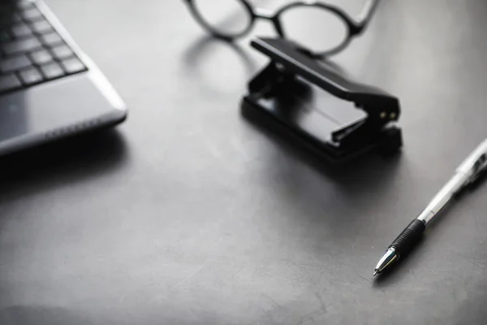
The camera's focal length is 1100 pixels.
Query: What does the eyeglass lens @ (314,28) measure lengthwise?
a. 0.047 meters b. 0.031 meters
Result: a. 0.047 meters
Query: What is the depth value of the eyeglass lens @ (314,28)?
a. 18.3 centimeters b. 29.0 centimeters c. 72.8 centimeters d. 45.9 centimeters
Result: c. 72.8 centimeters
